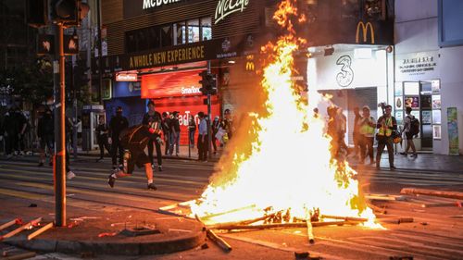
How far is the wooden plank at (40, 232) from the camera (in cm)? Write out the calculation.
Endpoints: (26, 238), (53, 223)
Real span ≈ 38.0 cm
Span in pixels = √((53 − 26)² + (238 − 223)²) = 31 px
Focal length ≈ 650 px
Depth = focal length × real span ÷ span in pixels = 650 × 38.0 ÷ 31 = 796.8 cm
